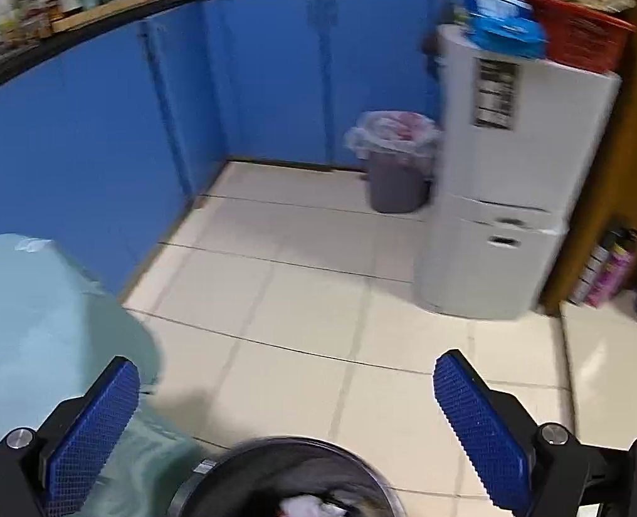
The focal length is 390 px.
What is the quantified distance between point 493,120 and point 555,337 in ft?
2.163

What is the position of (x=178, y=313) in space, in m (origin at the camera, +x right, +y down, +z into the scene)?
(-0.398, 0.161, 1.051)

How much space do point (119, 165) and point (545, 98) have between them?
1054mm

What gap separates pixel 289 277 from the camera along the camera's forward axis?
1.145 metres

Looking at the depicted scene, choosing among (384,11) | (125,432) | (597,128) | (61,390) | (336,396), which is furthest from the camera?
(384,11)

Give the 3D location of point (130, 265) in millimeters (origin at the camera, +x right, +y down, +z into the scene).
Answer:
(-578, 24, 1089)

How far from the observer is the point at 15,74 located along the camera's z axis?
0.553 meters

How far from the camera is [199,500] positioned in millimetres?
332

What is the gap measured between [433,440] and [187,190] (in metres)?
1.147

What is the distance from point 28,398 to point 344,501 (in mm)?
429

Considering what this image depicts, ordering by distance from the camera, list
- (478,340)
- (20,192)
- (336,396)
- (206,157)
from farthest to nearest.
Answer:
(206,157) > (478,340) > (336,396) > (20,192)

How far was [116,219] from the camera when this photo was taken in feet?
3.247

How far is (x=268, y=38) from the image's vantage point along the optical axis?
121.0 centimetres

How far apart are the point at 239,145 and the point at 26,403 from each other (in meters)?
1.490

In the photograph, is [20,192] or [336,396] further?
[336,396]

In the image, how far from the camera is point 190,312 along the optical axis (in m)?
1.055

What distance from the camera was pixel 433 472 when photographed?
0.711m

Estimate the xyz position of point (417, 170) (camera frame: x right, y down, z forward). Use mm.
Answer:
(326, -286, 1212)

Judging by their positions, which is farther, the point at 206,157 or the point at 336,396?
the point at 206,157

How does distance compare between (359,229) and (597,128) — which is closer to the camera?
(597,128)

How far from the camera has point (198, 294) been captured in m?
1.102

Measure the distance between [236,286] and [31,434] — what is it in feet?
3.530

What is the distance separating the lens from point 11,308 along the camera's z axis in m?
0.293
